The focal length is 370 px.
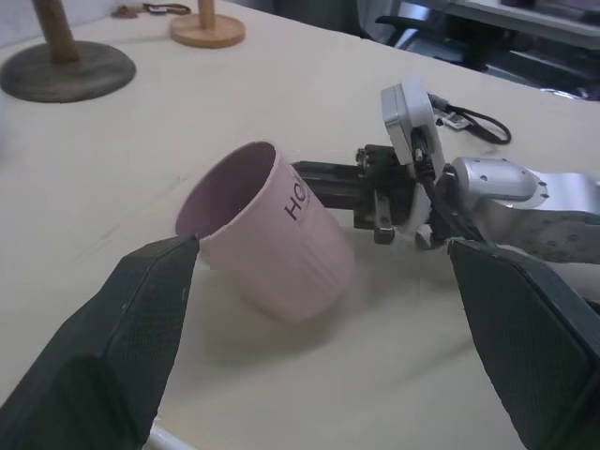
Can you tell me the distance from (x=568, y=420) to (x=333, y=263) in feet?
0.60

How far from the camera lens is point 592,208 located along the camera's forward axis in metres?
0.25

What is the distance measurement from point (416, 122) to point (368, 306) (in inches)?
5.51

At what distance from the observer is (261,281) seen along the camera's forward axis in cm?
22.3

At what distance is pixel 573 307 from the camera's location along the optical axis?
0.210 ft

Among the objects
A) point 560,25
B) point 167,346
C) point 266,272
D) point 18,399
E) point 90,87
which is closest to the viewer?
point 18,399

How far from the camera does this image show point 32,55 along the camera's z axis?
507mm

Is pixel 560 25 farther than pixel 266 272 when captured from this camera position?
Yes

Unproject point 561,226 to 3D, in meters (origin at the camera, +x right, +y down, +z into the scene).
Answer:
(0.182, 0.000, 0.254)

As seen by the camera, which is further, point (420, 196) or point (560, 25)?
point (560, 25)

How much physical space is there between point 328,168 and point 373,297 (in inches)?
4.19

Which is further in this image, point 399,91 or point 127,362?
point 399,91

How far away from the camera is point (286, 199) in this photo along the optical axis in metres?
0.21

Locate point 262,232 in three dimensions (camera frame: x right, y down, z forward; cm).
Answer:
(-2.0, 0.3, 20.5)

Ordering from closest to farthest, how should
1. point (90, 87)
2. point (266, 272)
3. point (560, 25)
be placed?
point (266, 272) < point (90, 87) < point (560, 25)

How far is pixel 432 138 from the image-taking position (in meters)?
0.23

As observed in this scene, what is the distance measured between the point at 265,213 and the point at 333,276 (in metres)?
0.07

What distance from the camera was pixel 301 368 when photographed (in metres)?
0.25

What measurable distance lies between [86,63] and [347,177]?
454 millimetres

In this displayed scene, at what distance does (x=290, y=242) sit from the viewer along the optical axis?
0.22 m

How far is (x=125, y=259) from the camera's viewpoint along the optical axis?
0.08m

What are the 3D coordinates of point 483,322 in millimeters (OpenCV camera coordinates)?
(42, 22, 84)

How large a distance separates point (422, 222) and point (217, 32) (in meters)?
0.56
